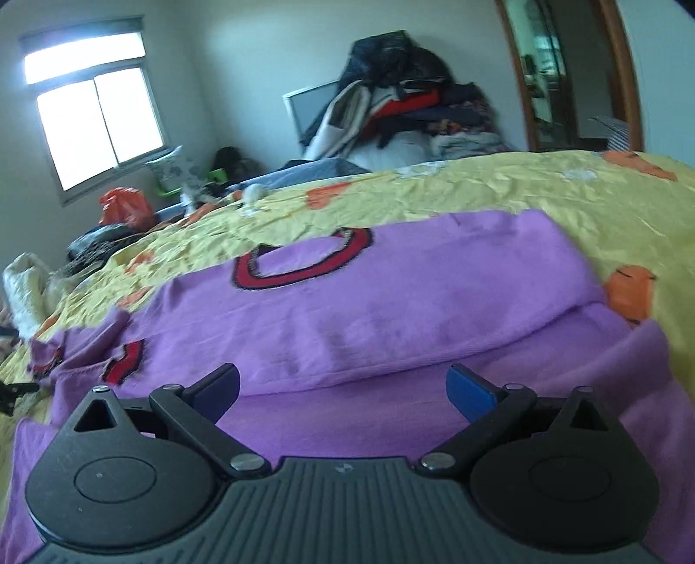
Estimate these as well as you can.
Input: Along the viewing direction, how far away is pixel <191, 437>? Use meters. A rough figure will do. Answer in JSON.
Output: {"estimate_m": 0.06}
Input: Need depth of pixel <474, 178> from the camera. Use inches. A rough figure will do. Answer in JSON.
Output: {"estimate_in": 18}
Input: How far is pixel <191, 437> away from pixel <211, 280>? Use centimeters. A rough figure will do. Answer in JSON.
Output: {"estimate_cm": 34}
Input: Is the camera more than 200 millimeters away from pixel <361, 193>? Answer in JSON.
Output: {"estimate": true}
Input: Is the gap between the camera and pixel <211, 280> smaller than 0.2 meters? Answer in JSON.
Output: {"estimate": false}
